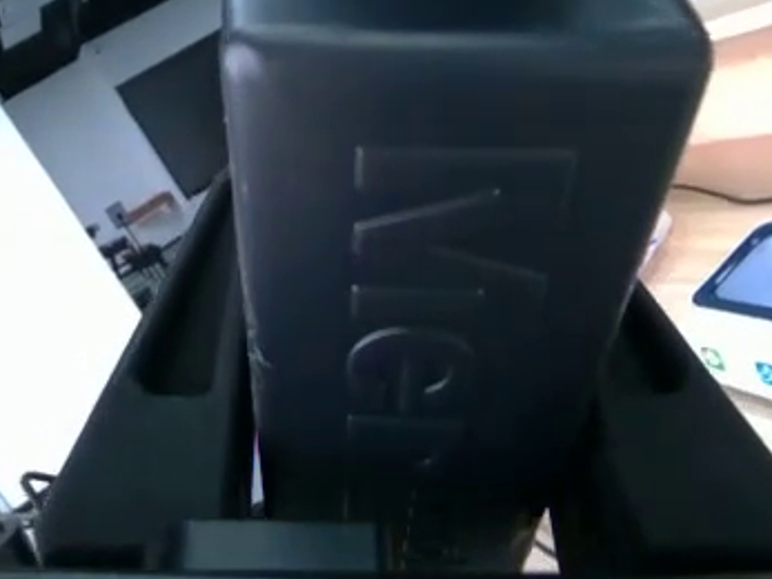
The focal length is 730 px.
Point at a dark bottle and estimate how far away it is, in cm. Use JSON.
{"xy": [466, 50], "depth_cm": 5.0}
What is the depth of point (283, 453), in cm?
8.0
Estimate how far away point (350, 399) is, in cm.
7.3
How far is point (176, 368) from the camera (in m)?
0.084
